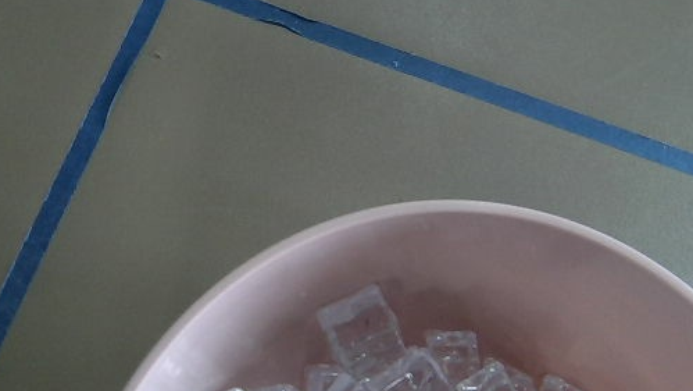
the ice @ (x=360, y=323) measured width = 2.5 cm
